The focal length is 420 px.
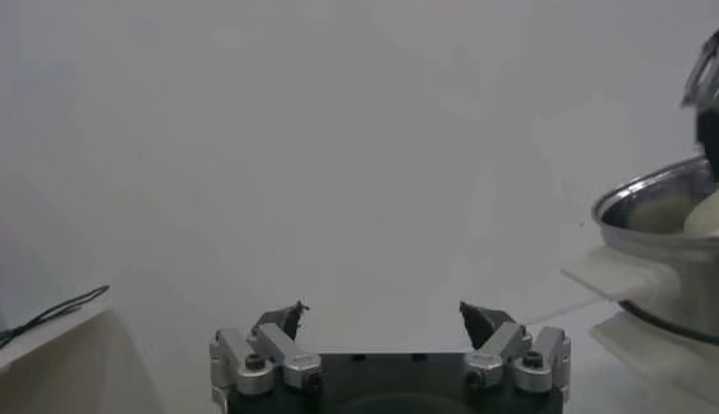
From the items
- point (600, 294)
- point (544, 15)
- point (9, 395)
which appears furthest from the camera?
point (9, 395)

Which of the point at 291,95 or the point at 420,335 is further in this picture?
the point at 420,335

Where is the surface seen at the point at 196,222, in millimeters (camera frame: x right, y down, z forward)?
(-263, 26, 675)

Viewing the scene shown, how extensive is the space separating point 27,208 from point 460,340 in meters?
0.742

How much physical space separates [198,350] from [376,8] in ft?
2.040

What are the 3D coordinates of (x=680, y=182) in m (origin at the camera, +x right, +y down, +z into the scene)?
(0.325, -0.025, 0.421)

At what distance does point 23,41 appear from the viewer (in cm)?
63.9

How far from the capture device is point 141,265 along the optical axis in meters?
0.688

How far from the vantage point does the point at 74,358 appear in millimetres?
720

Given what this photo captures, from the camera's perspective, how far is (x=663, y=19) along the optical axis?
62.4cm

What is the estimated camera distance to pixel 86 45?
2.094 ft

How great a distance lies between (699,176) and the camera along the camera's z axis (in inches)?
16.50

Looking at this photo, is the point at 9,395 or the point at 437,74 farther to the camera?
the point at 9,395

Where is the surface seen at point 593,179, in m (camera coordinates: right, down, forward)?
(0.370, -0.043, 0.661)

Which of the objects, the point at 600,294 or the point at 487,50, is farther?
the point at 487,50

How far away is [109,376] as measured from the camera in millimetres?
724

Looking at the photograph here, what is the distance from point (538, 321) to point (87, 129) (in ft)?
2.561

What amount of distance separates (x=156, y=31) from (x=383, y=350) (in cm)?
61.7

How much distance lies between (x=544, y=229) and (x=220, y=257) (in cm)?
52.6

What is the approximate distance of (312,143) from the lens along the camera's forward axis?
0.654 meters

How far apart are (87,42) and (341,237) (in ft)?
1.600

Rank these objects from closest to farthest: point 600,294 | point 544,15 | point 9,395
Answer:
point 600,294
point 544,15
point 9,395

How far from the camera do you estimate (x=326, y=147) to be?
0.655 m
